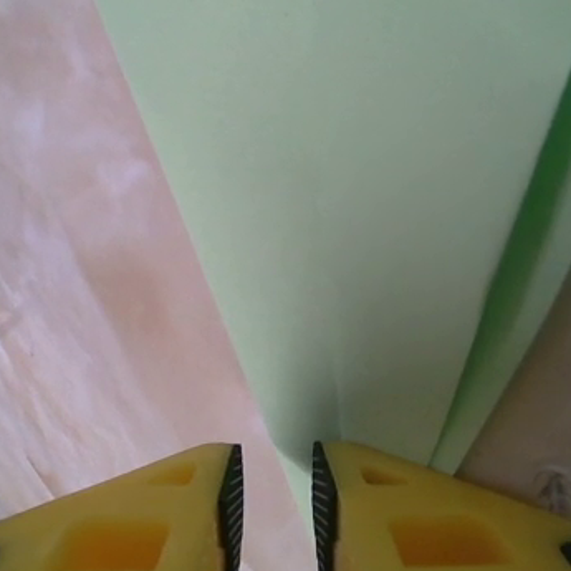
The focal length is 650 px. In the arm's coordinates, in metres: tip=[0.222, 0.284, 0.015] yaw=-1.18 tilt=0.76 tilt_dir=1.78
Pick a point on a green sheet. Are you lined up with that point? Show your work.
Green sheet: pixel (348, 10)
Where the gripper would land, going straight down: (307, 456)
Gap right in the image ≈ 0.005 m
Gap up in the image ≈ 0.063 m
Image right, in the arm's axes = (cos(yaw), sin(yaw)) = (cos(-1.18), sin(-1.18)) = (0.381, -0.925)
Image up, in the arm's axes = (-sin(yaw), cos(yaw)) = (0.925, 0.381)
Move = gap right * image right + gap up * image up = 0.005 * (0.381, -0.925) + 0.063 * (0.925, 0.381) = (0.060, 0.019) m
Target = tip + move = (0.222, 0.284) + (0.060, 0.019) = (0.282, 0.303) m
Length of the move = sqrt(0.060^2 + 0.019^2) = 0.063 m
Lined up (within 0.02 m)? 0.063 >= 0.02, so no
